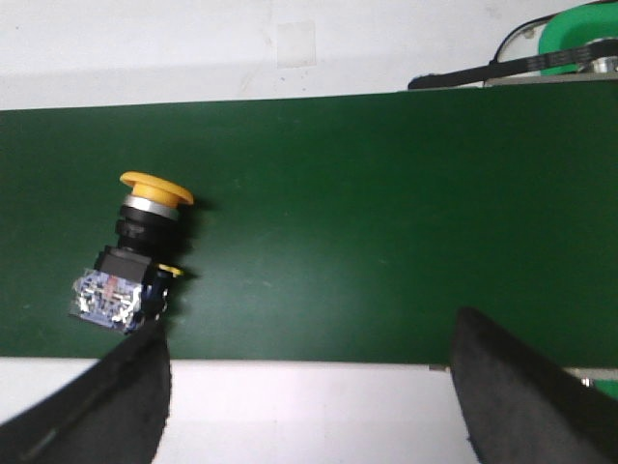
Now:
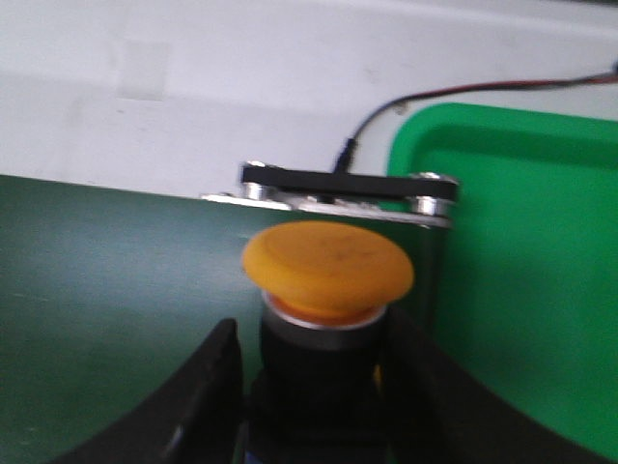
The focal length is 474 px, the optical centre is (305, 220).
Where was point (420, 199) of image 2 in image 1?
[596, 63]
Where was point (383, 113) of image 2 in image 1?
[514, 39]
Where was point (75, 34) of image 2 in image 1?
[235, 28]
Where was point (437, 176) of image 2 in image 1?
[604, 39]
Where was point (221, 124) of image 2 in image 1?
[370, 73]
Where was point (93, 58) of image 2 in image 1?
[253, 43]
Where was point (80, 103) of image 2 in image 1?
[248, 79]
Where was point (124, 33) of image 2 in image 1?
[275, 20]
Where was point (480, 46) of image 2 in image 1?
out of view
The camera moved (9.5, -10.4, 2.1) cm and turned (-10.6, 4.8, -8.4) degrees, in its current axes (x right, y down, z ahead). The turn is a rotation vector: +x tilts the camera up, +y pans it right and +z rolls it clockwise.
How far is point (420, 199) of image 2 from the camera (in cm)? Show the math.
Match in image 1: (596, 63)
Lens distortion: small
With the camera's turn undone = (596, 63) rotated by (10.6, -4.8, 8.4) degrees = (589, 14)
Parallax in y = 14 - 199 = -185 px
Pixels from centre = 14 - 220 = -206 px
Depth = (focal length * move down - pixels from centre * move ahead) / parallax = (474 * (-10.4) - (-206) * 2.1) / (-185) = (-4929.6 - (-432.6)) / (-185) = -4497 / (-185) = 24.3 cm
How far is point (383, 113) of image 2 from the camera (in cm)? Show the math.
Match in image 1: (514, 39)
Lens distortion: small
With the camera's turn undone = (514, 39) rotated by (10.6, -4.8, 8.4) degrees = (515, -28)
Parallax in y = -28 - 113 = -141 px
Pixels from centre = -28 - 220 = -248 px
Depth = (focal length * move down - pixels from centre * move ahead) / parallax = (474 * (-10.4) - (-248) * 2.1) / (-141) = (-4929.6 - (-520.8)) / (-141) = -4408.8 / (-141) = 31.3 cm
